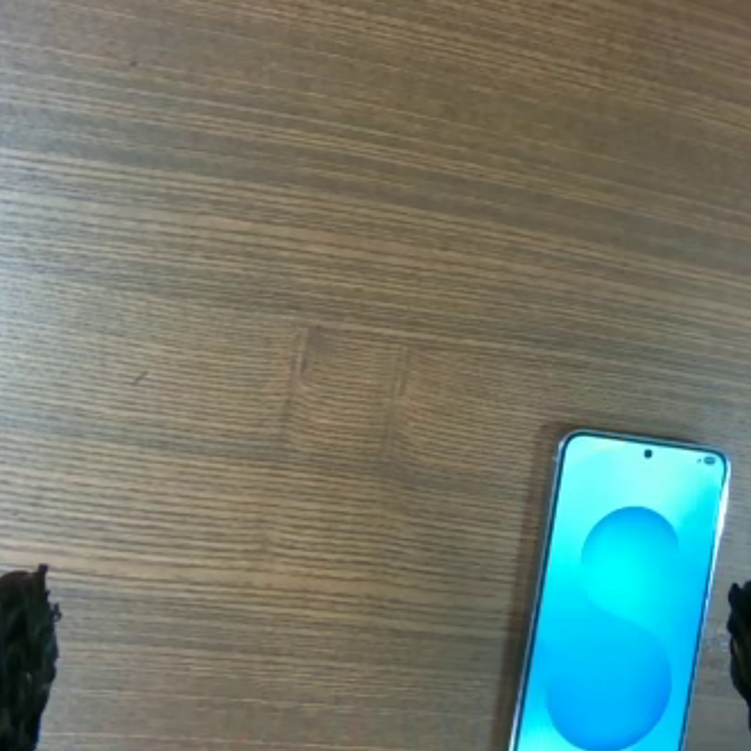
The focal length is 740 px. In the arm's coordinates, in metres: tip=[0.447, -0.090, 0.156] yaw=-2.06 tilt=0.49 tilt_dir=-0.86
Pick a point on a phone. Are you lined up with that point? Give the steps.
Phone: at (641, 487)
Where the gripper would land: (314, 450)
Error right in the image ~ 0.123 m
Error up in the image ~ -0.014 m
Image right, in the arm's axes = (cos(yaw), sin(yaw)) = (cos(-2.06), sin(-2.06)) = (-0.470, -0.883)
Image up, in the arm's axes = (-sin(yaw), cos(yaw)) = (0.883, -0.470)
Move = error right * image right + error up * image up = 0.123 * (-0.470, -0.883) + (-0.014) * (0.883, -0.470) = (-0.070, -0.102) m
Target = tip + move = (0.447, -0.090) + (-0.070, -0.102) = (0.377, -0.192) m
Distance to move = sqrt((-0.070)**2 + (-0.102)**2) = 0.124 m
Lined up (within 0.02 m)? 0.124 >= 0.02, so no
